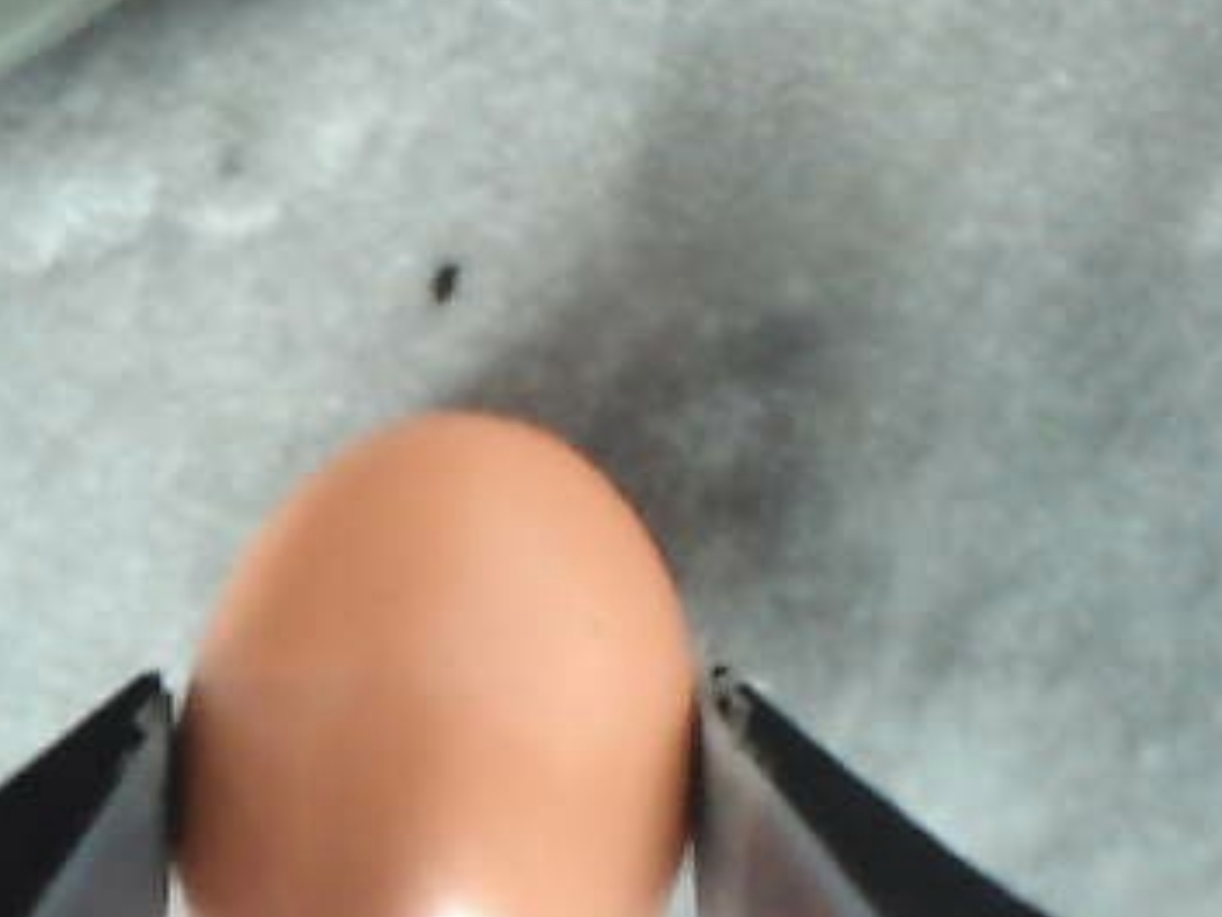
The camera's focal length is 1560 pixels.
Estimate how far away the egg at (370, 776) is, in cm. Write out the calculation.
Actual span ≈ 3.9 cm
Edges: (178, 776), (689, 776)
Span in the image = 689 - 178 = 511 px
Distance from the camera = focal length × actual span / span in the image = 1560 × 3.9 / 511 = 11.9 cm
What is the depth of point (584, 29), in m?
0.145
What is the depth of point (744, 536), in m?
0.146
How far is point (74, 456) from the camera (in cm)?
15.6
